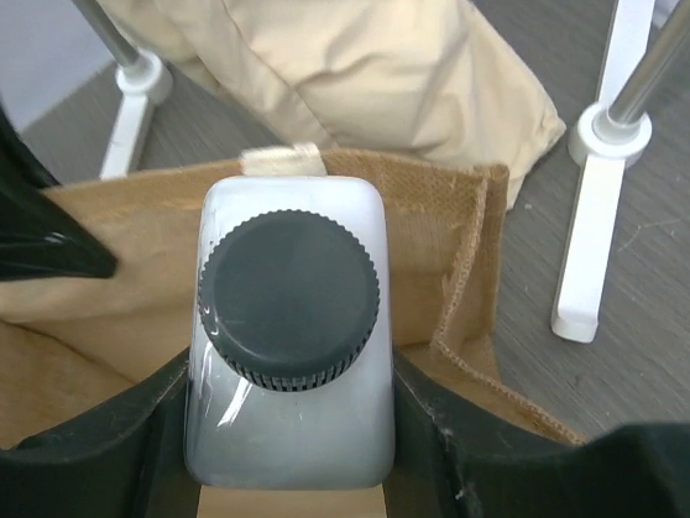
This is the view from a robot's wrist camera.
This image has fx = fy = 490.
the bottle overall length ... 7.1 cm
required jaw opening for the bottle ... 4.4 cm
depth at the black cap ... 9.3 cm
